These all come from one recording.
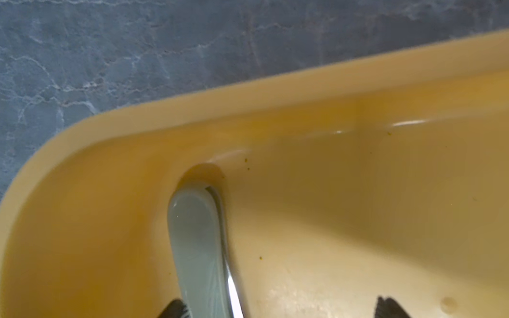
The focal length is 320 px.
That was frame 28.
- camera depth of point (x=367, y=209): 0.120 meters
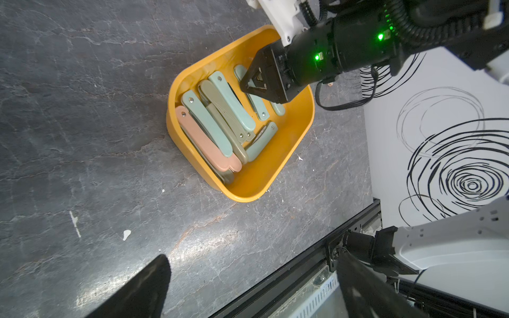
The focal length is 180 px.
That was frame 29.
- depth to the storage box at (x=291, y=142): 0.284 meters
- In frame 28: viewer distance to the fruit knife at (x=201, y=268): 0.136 meters
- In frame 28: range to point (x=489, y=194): 0.107 meters
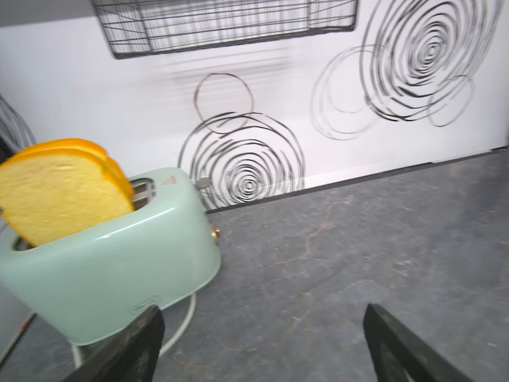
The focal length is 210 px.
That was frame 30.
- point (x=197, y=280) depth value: 0.325 meters
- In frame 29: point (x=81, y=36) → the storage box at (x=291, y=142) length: 0.275 meters
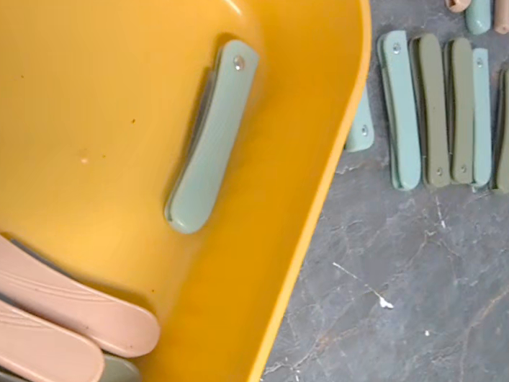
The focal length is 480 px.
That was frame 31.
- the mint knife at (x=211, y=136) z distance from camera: 0.243 meters
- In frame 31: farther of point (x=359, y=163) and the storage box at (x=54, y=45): point (x=359, y=163)
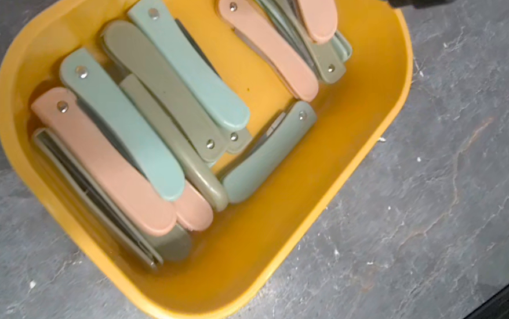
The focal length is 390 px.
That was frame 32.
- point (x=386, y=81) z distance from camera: 0.284 meters
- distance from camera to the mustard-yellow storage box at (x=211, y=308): 0.199 meters
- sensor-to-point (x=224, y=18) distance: 0.269 meters
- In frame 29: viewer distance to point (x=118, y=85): 0.200 meters
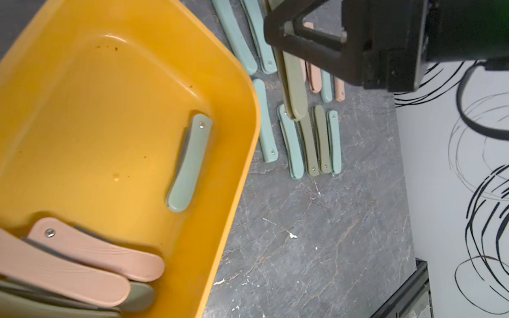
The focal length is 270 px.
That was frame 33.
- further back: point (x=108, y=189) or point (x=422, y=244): point (x=422, y=244)
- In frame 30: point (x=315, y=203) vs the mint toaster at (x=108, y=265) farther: point (x=315, y=203)
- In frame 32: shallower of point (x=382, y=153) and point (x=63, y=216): point (x=63, y=216)
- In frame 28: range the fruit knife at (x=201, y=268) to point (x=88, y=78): 0.092 meters
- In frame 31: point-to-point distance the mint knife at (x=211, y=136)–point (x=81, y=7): 0.079 meters
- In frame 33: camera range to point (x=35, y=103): 0.201 meters
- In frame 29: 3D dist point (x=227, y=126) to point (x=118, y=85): 0.133 meters
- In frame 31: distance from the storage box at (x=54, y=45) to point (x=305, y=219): 0.125 meters
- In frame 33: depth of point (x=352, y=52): 0.149 meters
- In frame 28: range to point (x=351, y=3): 0.111 meters
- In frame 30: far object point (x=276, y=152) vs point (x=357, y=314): point (x=276, y=152)
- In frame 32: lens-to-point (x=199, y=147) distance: 0.242 meters
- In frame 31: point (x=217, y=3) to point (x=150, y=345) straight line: 0.164 meters
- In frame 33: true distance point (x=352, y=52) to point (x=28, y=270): 0.230 meters
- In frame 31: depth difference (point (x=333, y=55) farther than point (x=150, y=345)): 0.033 meters
